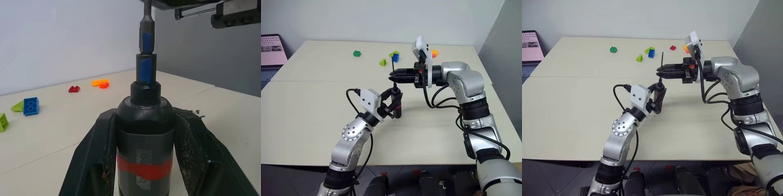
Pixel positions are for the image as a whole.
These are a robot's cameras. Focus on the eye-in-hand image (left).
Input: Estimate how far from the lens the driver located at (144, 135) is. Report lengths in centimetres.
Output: 8.0 centimetres
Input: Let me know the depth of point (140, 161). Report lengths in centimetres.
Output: 8.5 centimetres
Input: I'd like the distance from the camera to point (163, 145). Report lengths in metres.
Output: 0.083 metres
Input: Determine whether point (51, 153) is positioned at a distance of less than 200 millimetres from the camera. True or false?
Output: False
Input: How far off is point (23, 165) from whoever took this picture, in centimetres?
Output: 24.6 centimetres
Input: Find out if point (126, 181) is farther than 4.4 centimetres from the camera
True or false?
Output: True
